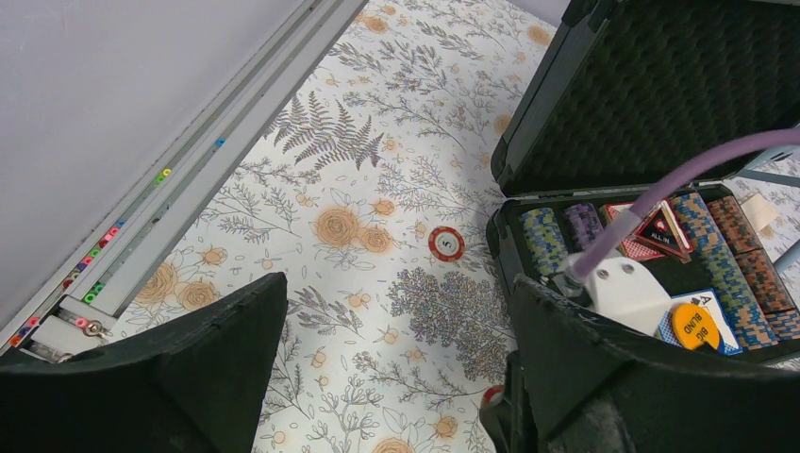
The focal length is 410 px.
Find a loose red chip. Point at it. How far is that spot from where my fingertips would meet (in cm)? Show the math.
Where the fingertips would meet: at (395, 282), depth ≈ 14.9 cm
Loose red chip: at (445, 243), depth ≈ 43.2 cm
Ahead = object depth - fingertip depth = 43.2 - 14.9 = 28.3 cm
Right of the fingertips ≈ 4.9 cm
Down from the fingertips ≈ -0.5 cm
Total distance = sqrt(ahead^2 + right^2 + down^2) = sqrt(28.3^2 + 4.9^2 + (-0.5)^2) = 28.7 cm
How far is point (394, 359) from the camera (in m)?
0.37
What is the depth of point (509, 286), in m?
0.40
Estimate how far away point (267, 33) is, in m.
0.52
